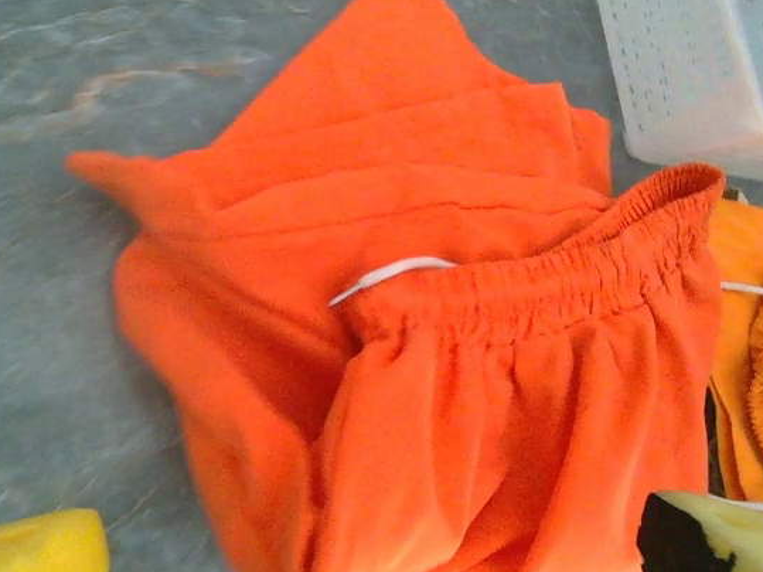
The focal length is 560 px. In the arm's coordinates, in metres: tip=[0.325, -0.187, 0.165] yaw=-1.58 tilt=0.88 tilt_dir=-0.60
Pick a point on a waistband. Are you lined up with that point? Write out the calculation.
Waistband: at (600, 272)
Where the gripper would land if lowered vertically: (160, 486)
Error right in the picture ≈ 0.207 m
Error up in the picture ≈ 0.105 m
Picture right, in the arm's axes = (cos(yaw), sin(yaw)) = (cos(-1.58), sin(-1.58)) = (-0.009, -1.000)
Picture up, in the arm's axes = (-sin(yaw), cos(yaw)) = (1.000, -0.009)
Move = error right × picture right + error up × picture up = 0.207 × (-0.009, -1.000) + 0.105 × (1.000, -0.009) = (0.103, -0.208) m
Goal = tip + move = (0.325, -0.187) + (0.103, -0.208) = (0.428, -0.395) m
Length of the move = √(0.103² + (-0.208)²) = 0.232 m
Lined up (within 0.02 m)? 0.232 ≥ 0.02, so no
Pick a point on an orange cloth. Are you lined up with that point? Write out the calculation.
Orange cloth: at (472, 424)
Where the gripper would land if lowered vertically: (160, 486)
Error right in the picture ≈ 0.111 m
Error up in the picture ≈ 0.023 m
Picture right, in the arm's axes = (cos(yaw), sin(yaw)) = (cos(-1.58), sin(-1.58)) = (-0.009, -1.000)
Picture up, in the arm's axes = (-sin(yaw), cos(yaw)) = (1.000, -0.009)
Move = error right × picture right + error up × picture up = 0.111 × (-0.009, -1.000) + 0.023 × (1.000, -0.009) = (0.022, -0.111) m
Goal = tip + move = (0.325, -0.187) + (0.022, -0.111) = (0.347, -0.298) m
Length of the move = √(0.022² + (-0.111)²) = 0.113 m
Lined up (within 0.02 m)? 0.113 ≥ 0.02, so no
